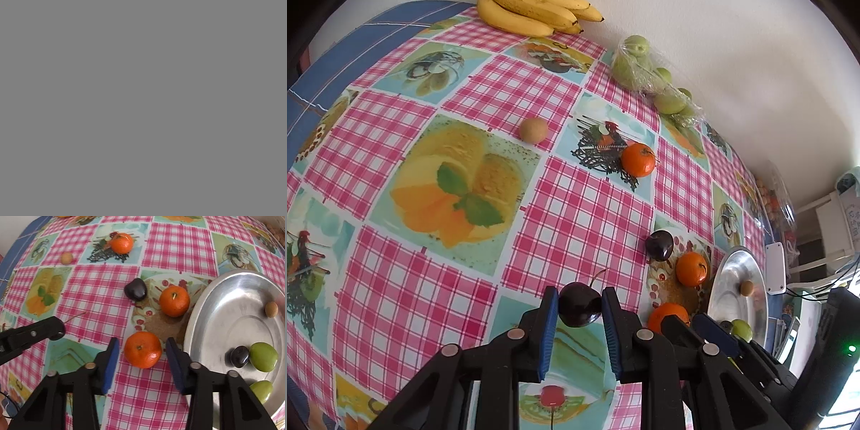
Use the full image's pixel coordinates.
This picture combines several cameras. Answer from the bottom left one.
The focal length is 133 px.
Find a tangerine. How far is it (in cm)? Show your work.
Pixel: (143, 349)
Opposite edges: (125, 343), (161, 356)
Apparent size = √((161 − 125)² + (356 − 343)²) = 38 px
Physical size ≈ 3.8 cm
Distance from the camera = focal length × physical size ÷ apparent size = 133 × 3.8 ÷ 38 = 13.3 cm
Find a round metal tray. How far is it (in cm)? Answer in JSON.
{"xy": [239, 299], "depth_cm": 15.9}
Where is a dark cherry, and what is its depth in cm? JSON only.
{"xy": [240, 356], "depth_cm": 11.6}
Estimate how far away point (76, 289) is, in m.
0.196
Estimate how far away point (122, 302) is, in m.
0.179
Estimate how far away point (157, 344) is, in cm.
12.6
